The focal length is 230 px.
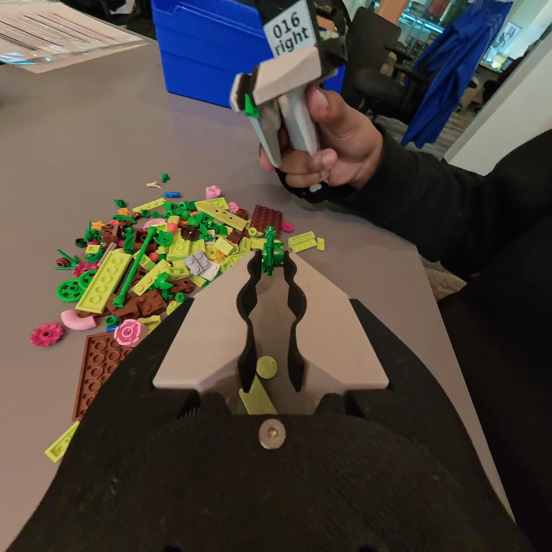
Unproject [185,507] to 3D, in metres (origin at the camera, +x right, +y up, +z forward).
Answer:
(-0.016, -0.040, 0.040)

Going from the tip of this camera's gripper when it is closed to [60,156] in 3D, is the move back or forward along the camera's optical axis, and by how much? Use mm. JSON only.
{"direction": "forward", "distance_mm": 83}

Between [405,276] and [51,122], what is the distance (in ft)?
1.442

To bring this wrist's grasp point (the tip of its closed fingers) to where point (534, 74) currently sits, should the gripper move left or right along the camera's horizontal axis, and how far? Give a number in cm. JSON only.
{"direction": "right", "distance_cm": 216.3}

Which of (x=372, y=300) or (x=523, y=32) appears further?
(x=523, y=32)

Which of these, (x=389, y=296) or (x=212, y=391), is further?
(x=389, y=296)

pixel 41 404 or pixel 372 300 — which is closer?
pixel 41 404

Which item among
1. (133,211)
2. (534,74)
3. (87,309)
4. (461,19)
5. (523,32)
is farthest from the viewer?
(523,32)

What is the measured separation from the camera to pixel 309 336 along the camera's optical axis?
78mm

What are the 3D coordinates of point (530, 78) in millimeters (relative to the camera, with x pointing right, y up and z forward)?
(2158, 1676, 1961)

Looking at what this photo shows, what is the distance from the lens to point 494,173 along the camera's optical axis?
0.925 feet

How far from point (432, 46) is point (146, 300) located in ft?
8.246

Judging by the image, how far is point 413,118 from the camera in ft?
5.495

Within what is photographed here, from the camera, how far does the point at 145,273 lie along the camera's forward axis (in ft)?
0.594

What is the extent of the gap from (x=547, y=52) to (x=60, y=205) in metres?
3.340

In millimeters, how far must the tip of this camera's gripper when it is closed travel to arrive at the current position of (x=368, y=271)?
148

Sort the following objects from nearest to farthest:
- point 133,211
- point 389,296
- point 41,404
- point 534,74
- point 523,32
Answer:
1. point 41,404
2. point 133,211
3. point 389,296
4. point 534,74
5. point 523,32

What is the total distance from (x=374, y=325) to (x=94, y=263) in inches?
7.81

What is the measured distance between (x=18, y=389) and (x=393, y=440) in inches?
7.38

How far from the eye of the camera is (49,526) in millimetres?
41

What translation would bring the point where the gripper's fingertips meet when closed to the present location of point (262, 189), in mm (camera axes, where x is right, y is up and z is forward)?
(-17, 95, 142)

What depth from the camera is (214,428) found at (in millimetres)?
51

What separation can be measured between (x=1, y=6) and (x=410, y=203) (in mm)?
738

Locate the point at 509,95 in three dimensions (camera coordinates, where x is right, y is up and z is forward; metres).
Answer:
(2.082, 1.611, 2.062)

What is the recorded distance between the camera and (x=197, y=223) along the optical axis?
0.214 meters

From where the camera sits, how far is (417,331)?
0.228 metres

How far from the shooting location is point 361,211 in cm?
31.5
